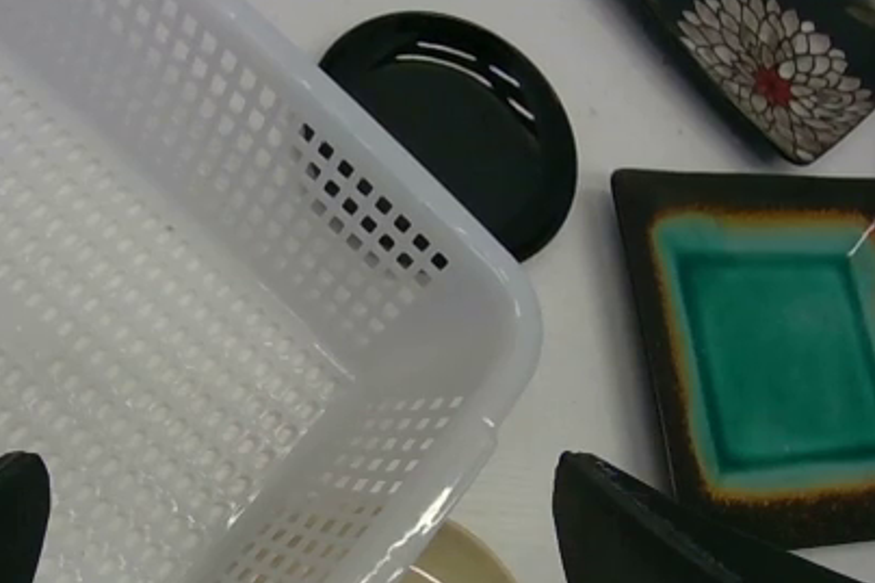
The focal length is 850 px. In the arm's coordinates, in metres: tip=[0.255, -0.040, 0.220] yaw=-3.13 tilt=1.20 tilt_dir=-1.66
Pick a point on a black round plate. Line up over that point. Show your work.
Black round plate: at (442, 83)
Spot straight below the gripper: (177, 570)
Error right in the image ≈ 0.124 m
Error up in the image ≈ 0.254 m
Image right, in the arm's axes = (cos(yaw), sin(yaw)) = (cos(-3.13), sin(-3.13)) = (-1.000, -0.012)
Image up, in the arm's axes = (-sin(yaw), cos(yaw)) = (0.012, -1.000)
Move = error right * image right + error up * image up = 0.124 * (-1.000, -0.012) + 0.254 * (0.012, -1.000) = (-0.121, -0.255) m
Target = tip + move = (0.255, -0.040) + (-0.121, -0.255) = (0.134, -0.295) m
Length of the move = sqrt((-0.121)^2 + (-0.255)^2) = 0.282 m
Already lined up (within 0.02 m)? 0.282 >= 0.02, so no
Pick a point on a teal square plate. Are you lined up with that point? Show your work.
Teal square plate: at (804, 360)
Spot straight below the gripper: (177, 570)
Error right in the image ≈ 0.333 m
Error up in the image ≈ 0.118 m
Image right, in the arm's axes = (cos(yaw), sin(yaw)) = (cos(-3.13), sin(-3.13)) = (-1.000, -0.012)
Image up, in the arm's axes = (-sin(yaw), cos(yaw)) = (0.012, -1.000)
Move = error right * image right + error up * image up = 0.333 * (-1.000, -0.012) + 0.118 * (0.012, -1.000) = (-0.332, -0.122) m
Target = tip + move = (0.255, -0.040) + (-0.332, -0.122) = (-0.077, -0.162) m
Length of the move = sqrt((-0.332)^2 + (-0.122)^2) = 0.354 m
Lined up (within 0.02 m)? 0.354 >= 0.02, so no
